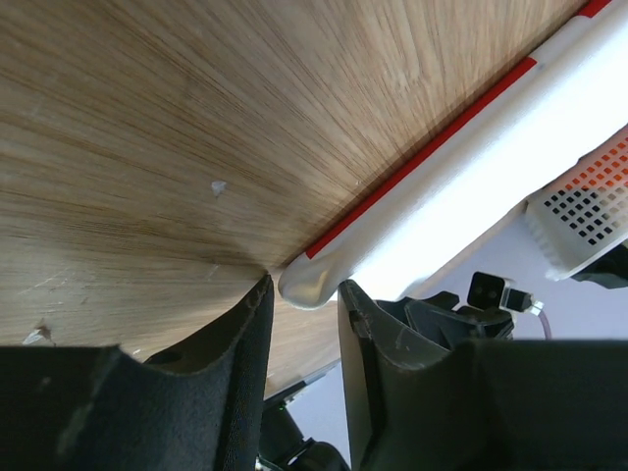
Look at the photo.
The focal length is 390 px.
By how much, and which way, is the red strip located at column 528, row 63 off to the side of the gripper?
Right 7.5 centimetres.
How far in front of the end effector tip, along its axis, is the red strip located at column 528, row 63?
4.5 centimetres.
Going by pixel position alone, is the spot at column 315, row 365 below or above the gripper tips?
Below.
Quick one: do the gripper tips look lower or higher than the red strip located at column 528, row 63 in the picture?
Lower.
